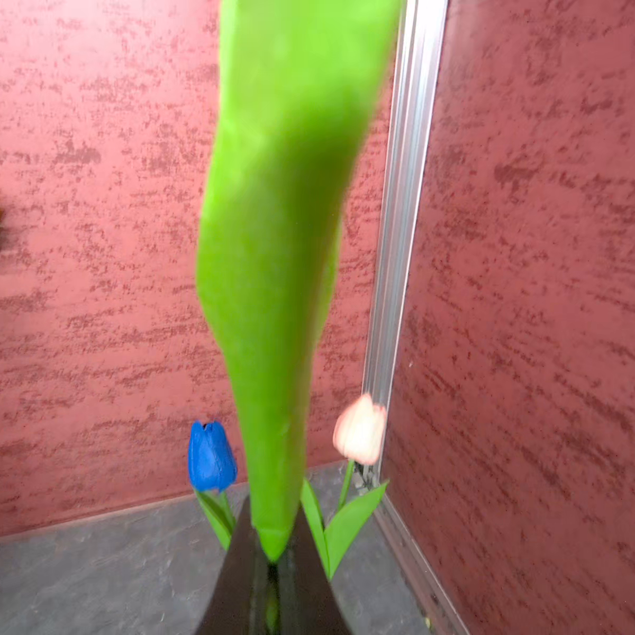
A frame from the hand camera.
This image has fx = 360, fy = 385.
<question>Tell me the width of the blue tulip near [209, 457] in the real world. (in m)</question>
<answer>0.030 metres</answer>
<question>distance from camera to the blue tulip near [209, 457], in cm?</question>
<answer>23.6 centimetres</answer>
